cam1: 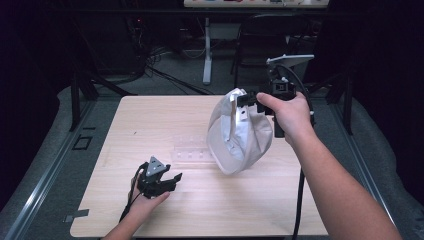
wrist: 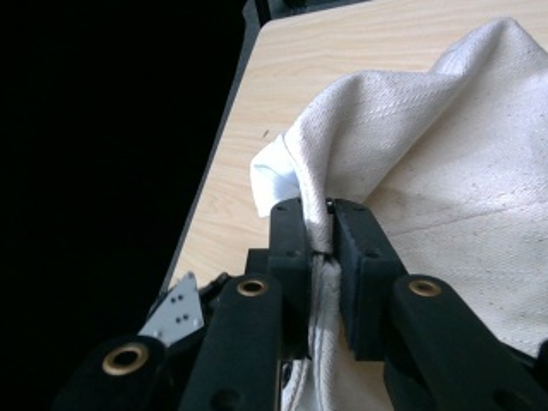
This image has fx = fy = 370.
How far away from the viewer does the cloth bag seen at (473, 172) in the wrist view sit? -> roughly 16.0 cm
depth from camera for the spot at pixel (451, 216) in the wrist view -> roughly 16.4 cm
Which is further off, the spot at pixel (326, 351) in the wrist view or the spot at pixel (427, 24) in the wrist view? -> the spot at pixel (427, 24) in the wrist view
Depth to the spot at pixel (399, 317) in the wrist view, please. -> roughly 6.7 cm
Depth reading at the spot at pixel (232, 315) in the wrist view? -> roughly 6.4 cm
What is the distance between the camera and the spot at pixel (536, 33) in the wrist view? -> roughly 37.7 cm
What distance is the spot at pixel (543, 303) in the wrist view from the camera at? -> roughly 13.4 cm
